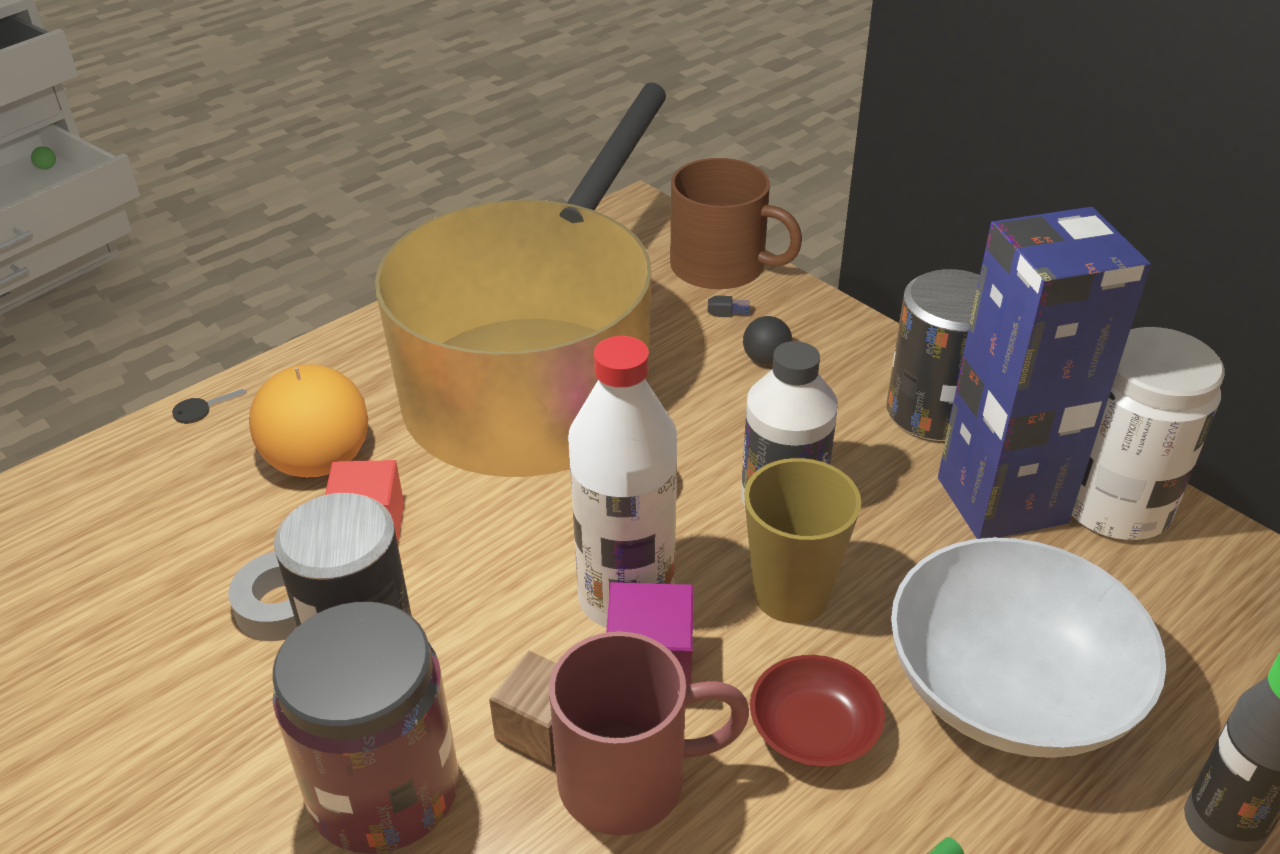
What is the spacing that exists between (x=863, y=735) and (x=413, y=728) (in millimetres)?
265

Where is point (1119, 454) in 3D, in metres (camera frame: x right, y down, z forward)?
(0.311, 0.018, 0.792)

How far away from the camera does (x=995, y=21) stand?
4.069 feet

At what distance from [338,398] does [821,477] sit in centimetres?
34.0

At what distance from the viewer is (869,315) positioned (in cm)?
104.0

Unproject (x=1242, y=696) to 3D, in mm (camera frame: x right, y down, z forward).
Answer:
(307, 137, 624)

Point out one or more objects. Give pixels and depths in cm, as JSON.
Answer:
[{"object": "pot", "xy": [514, 304], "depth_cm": 102.2}, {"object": "bottle", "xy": [622, 479], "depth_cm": 69.5}]

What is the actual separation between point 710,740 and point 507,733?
0.118 m

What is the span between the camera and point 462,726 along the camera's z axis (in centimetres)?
72.8

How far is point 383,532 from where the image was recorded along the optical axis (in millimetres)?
680

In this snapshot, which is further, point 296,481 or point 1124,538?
point 296,481

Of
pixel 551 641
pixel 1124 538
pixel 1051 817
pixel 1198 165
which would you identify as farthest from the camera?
pixel 1198 165

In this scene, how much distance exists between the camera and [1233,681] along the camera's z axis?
2.458ft

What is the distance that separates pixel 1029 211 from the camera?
4.308 feet

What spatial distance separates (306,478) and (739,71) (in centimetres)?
228.5

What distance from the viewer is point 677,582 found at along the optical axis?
32.01 inches

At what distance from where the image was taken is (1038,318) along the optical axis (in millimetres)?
716

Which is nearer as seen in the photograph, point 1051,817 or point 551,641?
point 1051,817
